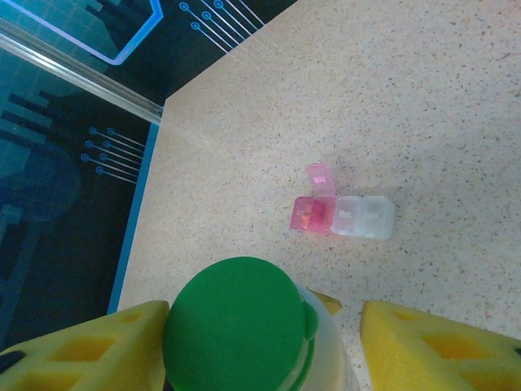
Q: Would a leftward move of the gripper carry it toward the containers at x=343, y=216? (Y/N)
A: N
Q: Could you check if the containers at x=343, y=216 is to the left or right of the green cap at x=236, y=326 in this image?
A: right
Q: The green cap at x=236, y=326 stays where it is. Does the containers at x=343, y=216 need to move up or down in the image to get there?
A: down
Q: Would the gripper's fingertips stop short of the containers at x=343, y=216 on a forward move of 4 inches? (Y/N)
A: Y
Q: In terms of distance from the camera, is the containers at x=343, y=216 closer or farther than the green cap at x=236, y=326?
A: farther
